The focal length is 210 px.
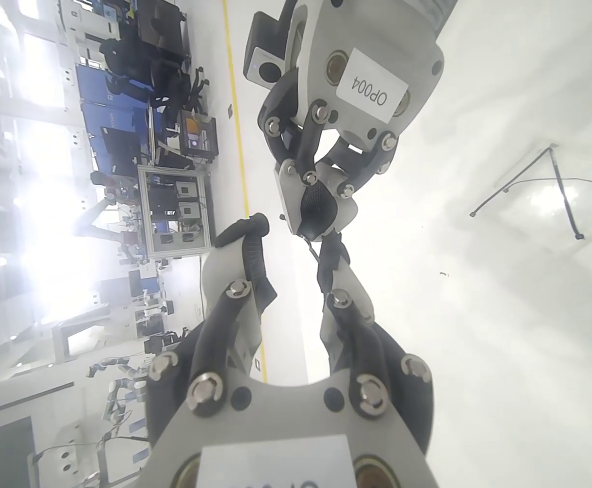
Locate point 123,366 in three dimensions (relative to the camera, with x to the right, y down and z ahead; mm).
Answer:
(-3071, 2169, 3725)

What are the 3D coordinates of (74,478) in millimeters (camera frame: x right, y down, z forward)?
(-3623, 3837, 3398)

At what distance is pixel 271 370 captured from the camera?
2312 mm

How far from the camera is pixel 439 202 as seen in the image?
32.8 centimetres

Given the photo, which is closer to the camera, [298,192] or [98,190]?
[298,192]

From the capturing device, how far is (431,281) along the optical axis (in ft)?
1.13

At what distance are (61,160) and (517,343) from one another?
19.495ft

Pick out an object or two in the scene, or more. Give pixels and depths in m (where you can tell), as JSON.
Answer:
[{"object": "loose ties", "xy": [510, 181]}, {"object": "white paper label", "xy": [371, 89], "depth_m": 0.111}]

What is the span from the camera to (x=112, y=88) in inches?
118.46

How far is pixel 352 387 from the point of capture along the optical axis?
0.06m

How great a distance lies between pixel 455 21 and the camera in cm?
29.4

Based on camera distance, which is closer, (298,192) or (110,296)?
(298,192)

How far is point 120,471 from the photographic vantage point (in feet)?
10.92

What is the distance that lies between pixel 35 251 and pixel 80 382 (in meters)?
2.51

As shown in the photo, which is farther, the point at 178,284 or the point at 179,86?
the point at 178,284

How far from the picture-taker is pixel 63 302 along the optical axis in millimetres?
3965

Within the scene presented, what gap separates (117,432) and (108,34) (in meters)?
6.10

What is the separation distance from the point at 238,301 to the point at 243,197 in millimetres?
2449
